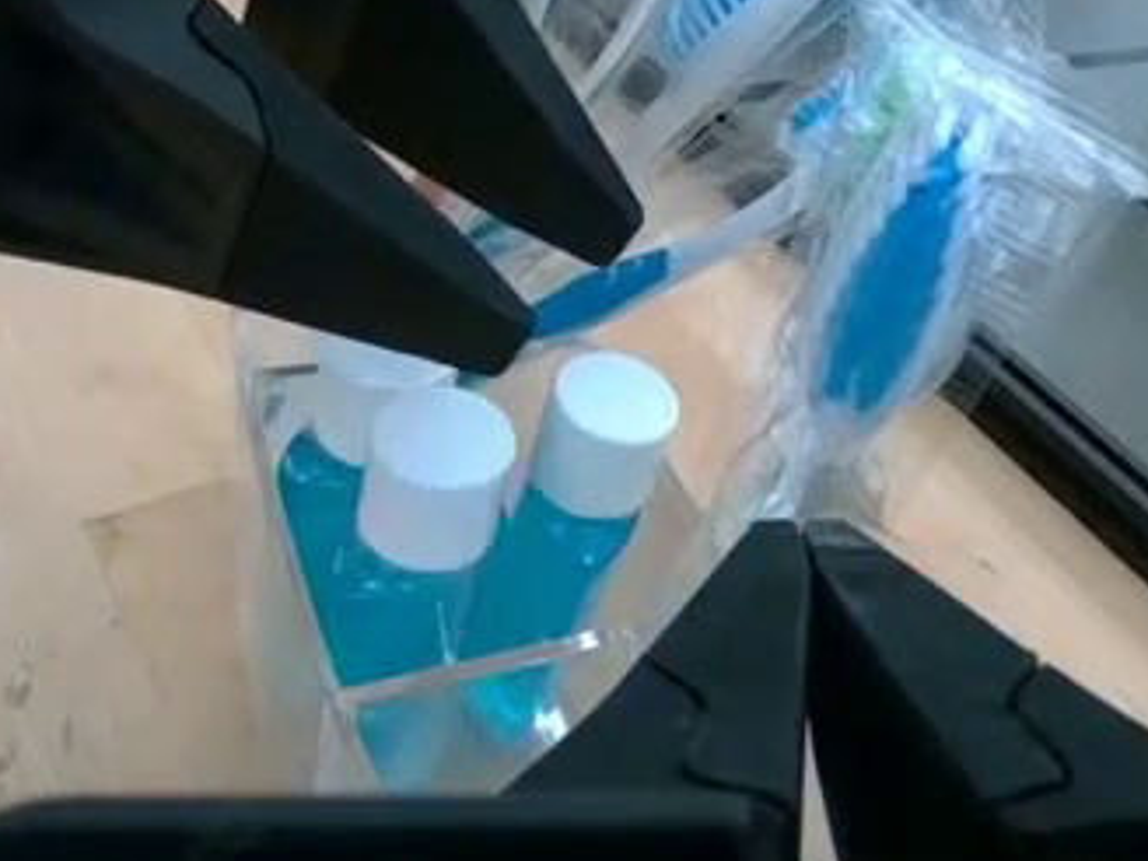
- The gripper's maximum opening is 4 centimetres. Is the white cap seen at (x=446, y=449) too wide to go between the fingers?
1: Yes
2: No
- 2
- Please state how far the white cap seen at (x=446, y=449) has to travel left/right, up/down and forward/back, in directions relative to the camera, to get to the blue bottle seen at (x=617, y=411).
1: 2.4 centimetres left / 0.5 centimetres up / 1.4 centimetres forward
2: 2.4 centimetres right / 0.5 centimetres up / 1.4 centimetres forward
- 2
